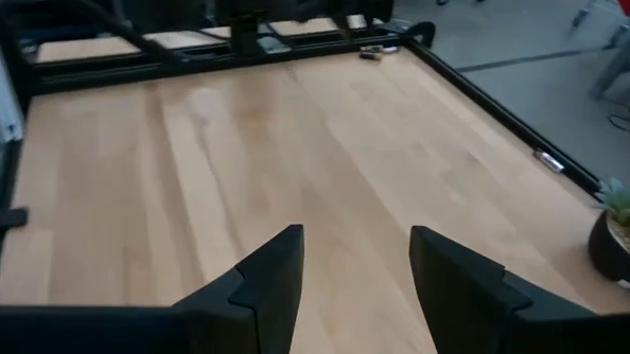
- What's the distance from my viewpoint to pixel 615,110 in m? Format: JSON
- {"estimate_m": 2.297}
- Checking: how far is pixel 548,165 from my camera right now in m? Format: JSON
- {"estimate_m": 0.517}
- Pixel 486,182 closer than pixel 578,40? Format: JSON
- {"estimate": true}
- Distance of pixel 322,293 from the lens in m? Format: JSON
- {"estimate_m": 0.358}
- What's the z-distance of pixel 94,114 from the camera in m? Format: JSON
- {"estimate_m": 0.536}
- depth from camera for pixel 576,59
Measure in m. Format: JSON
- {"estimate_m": 2.837}
